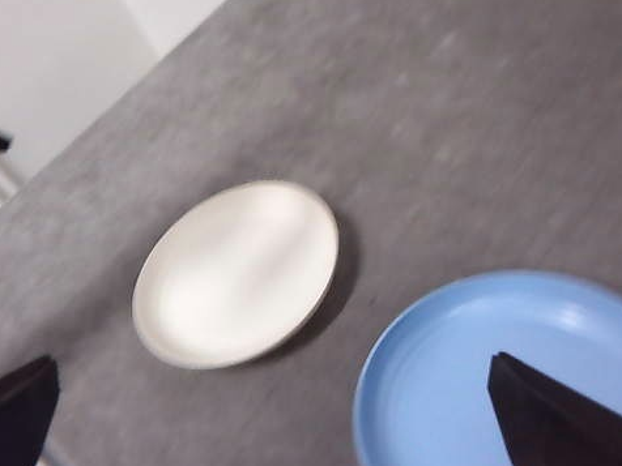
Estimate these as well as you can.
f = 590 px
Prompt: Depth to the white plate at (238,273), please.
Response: 54.9 centimetres

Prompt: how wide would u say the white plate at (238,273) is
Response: 20.0 centimetres

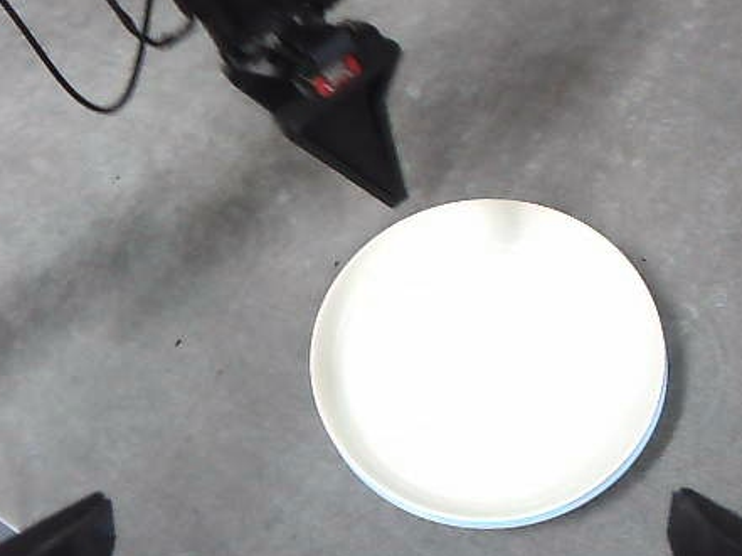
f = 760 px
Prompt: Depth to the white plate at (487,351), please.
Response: 46.5 centimetres

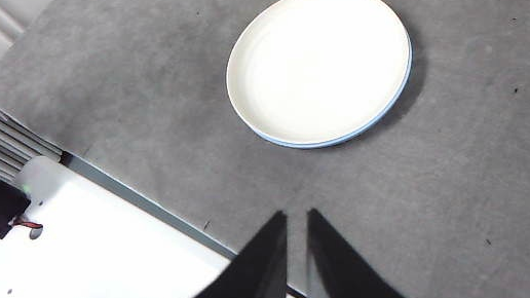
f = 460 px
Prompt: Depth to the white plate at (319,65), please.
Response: 52.1 centimetres

